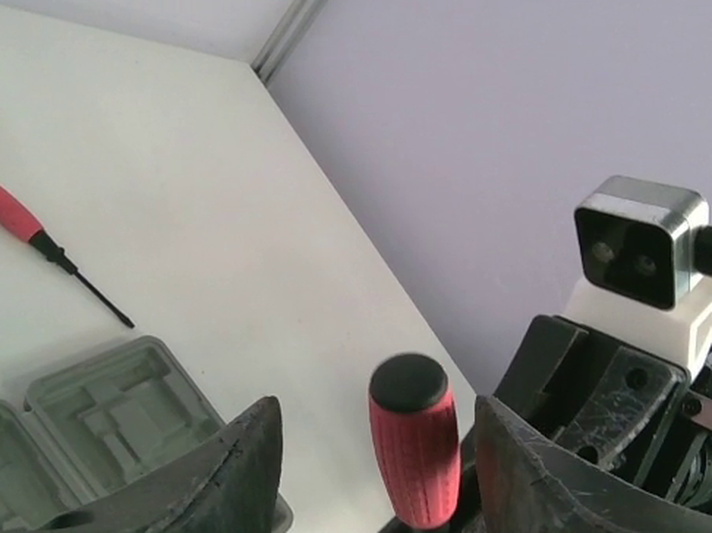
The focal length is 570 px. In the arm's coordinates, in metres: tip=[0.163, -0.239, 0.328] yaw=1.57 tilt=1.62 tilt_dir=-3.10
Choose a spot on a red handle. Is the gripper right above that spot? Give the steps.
Red handle: at (415, 441)
Where the gripper would land: (376, 413)
Gap right in the picture ≈ 0.003 m
Gap up in the picture ≈ -0.013 m
Picture right, in the arm's axes = (cos(yaw), sin(yaw)) = (cos(1.57), sin(1.57)) = (0.001, 1.000)
Picture up, in the arm's axes = (-sin(yaw), cos(yaw)) = (-1.000, 0.001)
Move = gap right · picture right + gap up · picture up = 0.003 · (0.001, 1.000) + (-0.013) · (-1.000, 0.001) = (0.013, 0.003) m
Target = tip + move = (0.163, -0.239) + (0.013, 0.003) = (0.176, -0.236) m
Length of the move = √(0.013² + 0.003²) = 0.013 m
Lined up (within 0.02 m)? 0.013 < 0.02, so yes
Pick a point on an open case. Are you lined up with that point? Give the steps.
Open case: at (88, 415)
Where the gripper would land: (376, 413)
Gap right in the picture ≈ -0.023 m
Gap up in the picture ≈ 0.163 m
Picture right, in the arm's axes = (cos(yaw), sin(yaw)) = (cos(1.57), sin(1.57)) = (0.001, 1.000)
Picture up, in the arm's axes = (-sin(yaw), cos(yaw)) = (-1.000, 0.001)
Move = gap right · picture right + gap up · picture up = -0.023 · (0.001, 1.000) + 0.163 · (-1.000, 0.001) = (-0.163, -0.023) m
Target = tip + move = (0.163, -0.239) + (-0.163, -0.023) = (0.000, -0.262) m
Length of the move = √((-0.163)² + (-0.023)²) = 0.165 m
Lined up (within 0.02 m)? 0.165 ≥ 0.02, so no
